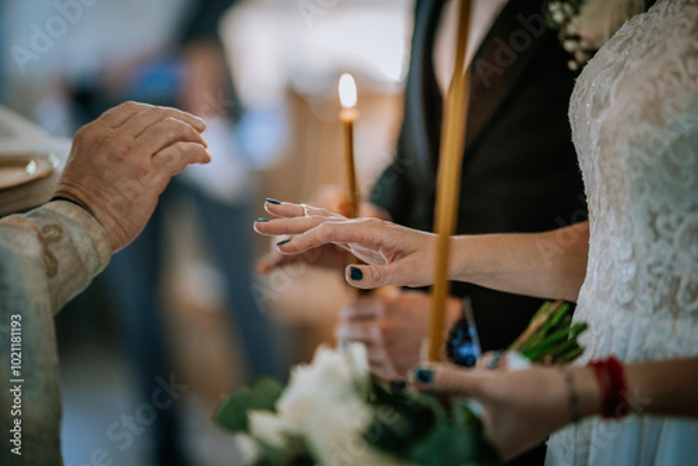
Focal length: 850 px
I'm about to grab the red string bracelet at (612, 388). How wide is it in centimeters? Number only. 2.3
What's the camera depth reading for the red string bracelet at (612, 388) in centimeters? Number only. 75.6
